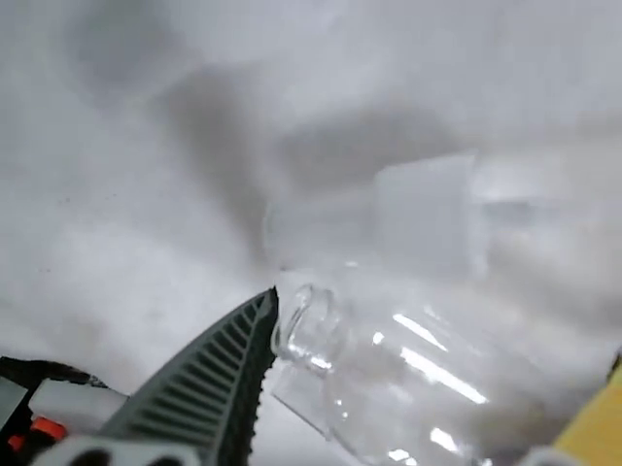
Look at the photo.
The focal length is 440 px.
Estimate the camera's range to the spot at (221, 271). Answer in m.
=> 0.132 m
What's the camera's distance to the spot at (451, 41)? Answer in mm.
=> 74 mm
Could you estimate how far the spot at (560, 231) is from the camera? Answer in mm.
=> 95 mm
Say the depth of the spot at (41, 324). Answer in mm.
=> 189 mm
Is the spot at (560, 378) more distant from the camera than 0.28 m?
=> Nope
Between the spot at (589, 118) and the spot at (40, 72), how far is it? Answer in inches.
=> 4.4 in
